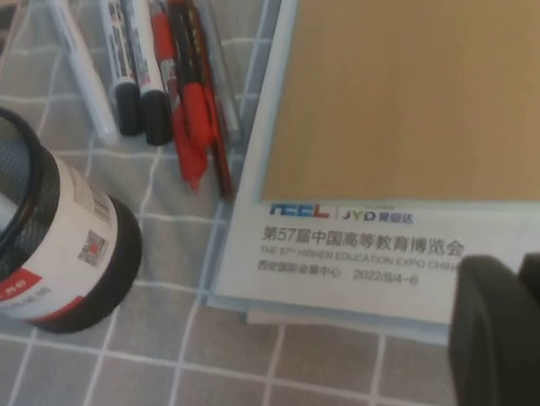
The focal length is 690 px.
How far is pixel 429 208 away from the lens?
319 mm

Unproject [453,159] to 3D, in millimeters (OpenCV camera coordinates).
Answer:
(82, -20, 314)

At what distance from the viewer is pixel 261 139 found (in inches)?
14.27

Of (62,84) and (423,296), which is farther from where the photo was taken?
(62,84)

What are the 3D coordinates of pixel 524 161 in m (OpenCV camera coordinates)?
(0.108, -0.018, 0.303)

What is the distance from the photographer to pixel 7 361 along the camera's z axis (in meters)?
0.377

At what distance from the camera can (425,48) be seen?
0.340 meters

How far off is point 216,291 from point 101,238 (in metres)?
0.063

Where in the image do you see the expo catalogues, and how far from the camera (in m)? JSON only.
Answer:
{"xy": [342, 250], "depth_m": 0.325}

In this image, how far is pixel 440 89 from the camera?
32.9 centimetres

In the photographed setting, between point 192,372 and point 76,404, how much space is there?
0.065m

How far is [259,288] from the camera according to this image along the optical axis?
0.332m

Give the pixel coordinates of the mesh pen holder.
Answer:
(81, 244)

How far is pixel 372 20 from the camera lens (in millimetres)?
358

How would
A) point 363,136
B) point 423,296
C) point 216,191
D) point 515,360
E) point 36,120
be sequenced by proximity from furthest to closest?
point 36,120, point 216,191, point 363,136, point 423,296, point 515,360

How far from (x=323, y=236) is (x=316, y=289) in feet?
0.085

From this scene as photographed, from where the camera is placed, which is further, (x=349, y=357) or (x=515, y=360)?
(x=349, y=357)

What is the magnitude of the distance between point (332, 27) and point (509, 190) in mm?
130

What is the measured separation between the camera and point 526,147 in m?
0.305
